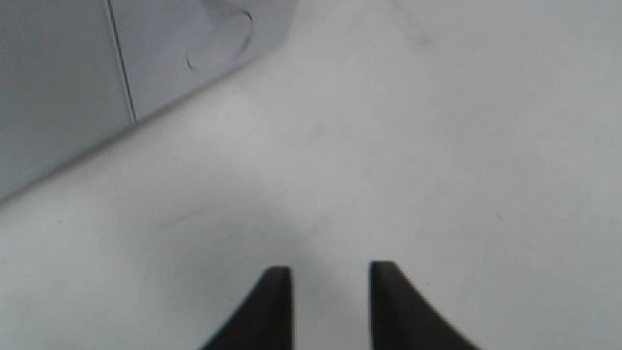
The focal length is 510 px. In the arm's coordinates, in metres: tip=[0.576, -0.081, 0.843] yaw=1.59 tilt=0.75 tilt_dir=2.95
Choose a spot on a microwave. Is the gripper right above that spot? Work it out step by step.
Microwave: pixel (79, 28)
Spot straight below the gripper: (271, 341)
Error right in the picture ≈ -0.080 m
Error up in the picture ≈ 0.099 m
Picture right, in the arm's axes = (cos(yaw), sin(yaw)) = (cos(1.59), sin(1.59)) = (-0.019, 1.000)
Picture up, in the arm's axes = (-sin(yaw), cos(yaw)) = (-1.000, -0.019)
Move = error right × picture right + error up × picture up = -0.080 × (-0.019, 1.000) + 0.099 × (-1.000, -0.019) = (-0.097, -0.082) m
Target = tip + move = (0.576, -0.081) + (-0.097, -0.082) = (0.479, -0.163) m
Distance to move = √((-0.097)² + (-0.082)²) = 0.127 m
Lined up (within 0.02 m)? 0.127 ≥ 0.02, so no
